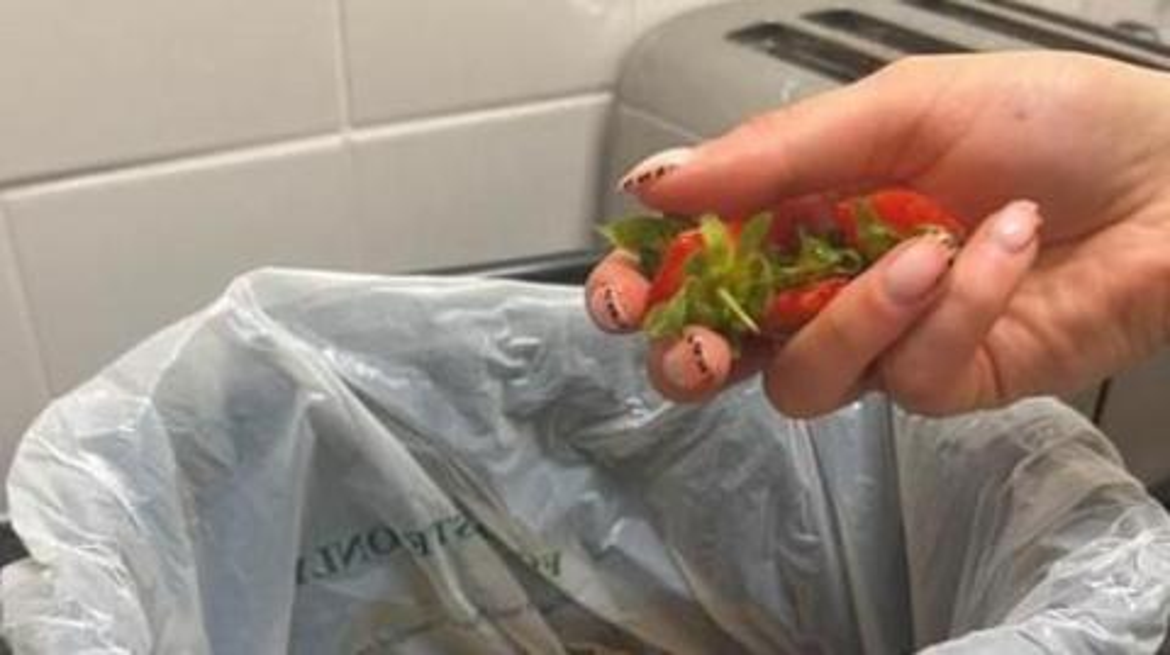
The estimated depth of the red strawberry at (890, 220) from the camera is 53 cm.
